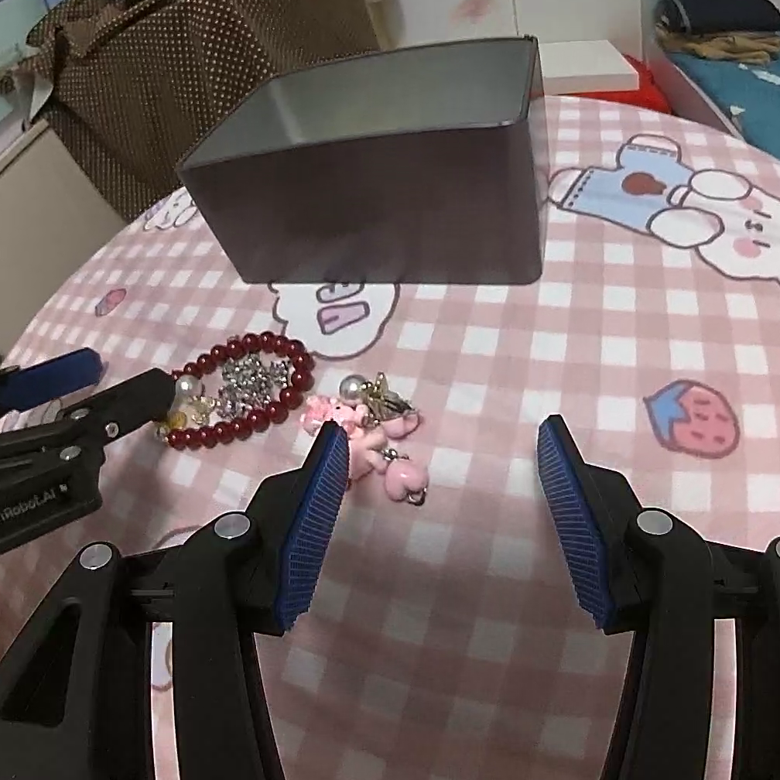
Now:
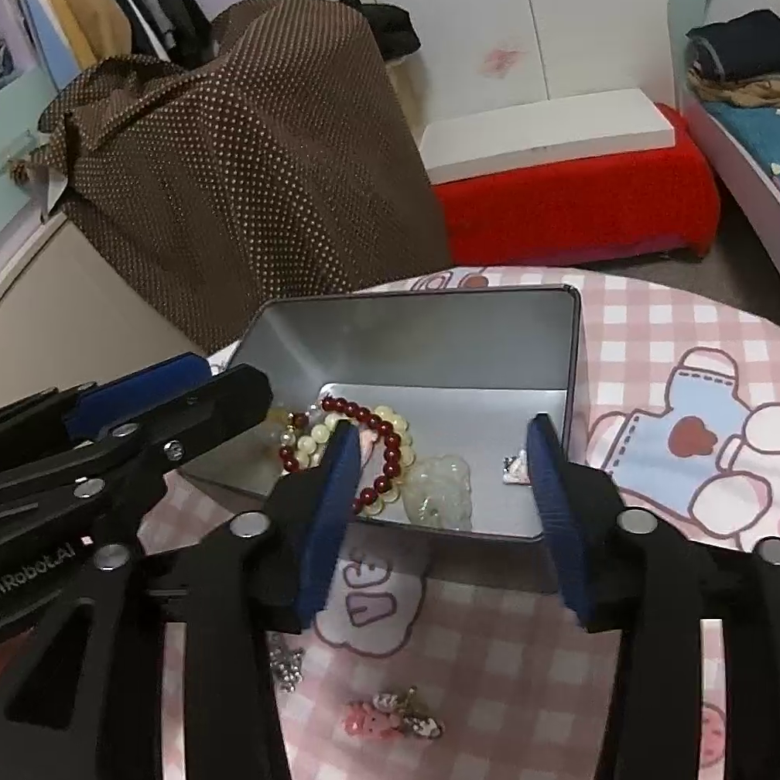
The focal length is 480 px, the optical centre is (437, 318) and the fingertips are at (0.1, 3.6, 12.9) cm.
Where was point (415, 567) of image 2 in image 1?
[386, 276]
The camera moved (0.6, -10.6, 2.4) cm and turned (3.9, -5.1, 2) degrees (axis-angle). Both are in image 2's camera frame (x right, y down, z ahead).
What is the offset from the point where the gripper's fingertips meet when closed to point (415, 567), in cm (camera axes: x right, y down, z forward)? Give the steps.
Match in image 1: (386, 276)
Lens distortion: too large to triangulate
Depth by eye ≈ 16.2 cm
Right of the camera ≈ -0.8 cm
Down from the camera ≈ 9.3 cm
From the fingertips = (right, down, depth) - fingertips = (-0.8, 9.3, 16.2) - (0.1, 3.6, 12.9) = (-0.9, 5.7, 3.3) cm
Would the fingertips close on that exact spot? no
